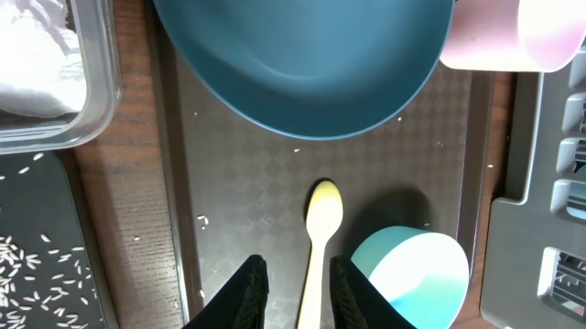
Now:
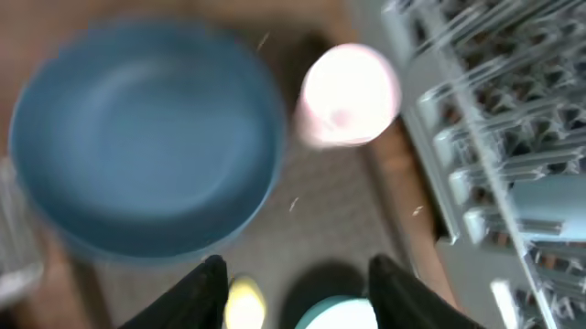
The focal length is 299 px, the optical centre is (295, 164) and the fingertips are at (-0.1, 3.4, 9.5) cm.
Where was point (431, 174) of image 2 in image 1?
[536, 132]
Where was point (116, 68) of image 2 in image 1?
out of view
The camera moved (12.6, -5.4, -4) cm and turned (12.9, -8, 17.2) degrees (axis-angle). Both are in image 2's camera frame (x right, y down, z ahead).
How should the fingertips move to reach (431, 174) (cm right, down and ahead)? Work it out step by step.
In image 1: (536, 132)
Lens distortion: small
With the camera's turn undone = (536, 132) rotated by (-12.9, 8, -17.2) degrees = (592, 115)
Shift in x = 592 − 431 = 161 px
Pixels from centre = 592 − 295 = 297 px
Depth = (focal length × move right − pixels from centre × move ahead) ÷ shift = (299 × 12.6 − 297 × (-4)) ÷ 161 = (3767.4 − (-1188)) ÷ 161 = 4955.4 ÷ 161 = 30.8 cm
Right of the camera ≈ 14.2 cm
Down from the camera ≈ 1.0 cm
From the fingertips = (right, down, depth) − fingertips = (14.2, 1.0, 30.8) − (-0.1, 3.4, 9.5) = (14.3, -2.4, 21.3) cm
Would the fingertips close on that exact spot? no
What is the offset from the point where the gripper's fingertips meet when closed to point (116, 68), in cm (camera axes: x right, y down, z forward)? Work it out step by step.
In image 1: out of view, so can't triangulate
Depth ≈ 26.6 cm
Right of the camera ≈ -16.1 cm
Down from the camera ≈ -8.7 cm
From the fingertips = (right, down, depth) − fingertips = (-16.1, -8.7, 26.6) − (-0.1, 3.4, 9.5) = (-16.0, -12.1, 17.1) cm
Would the fingertips close on that exact spot? no
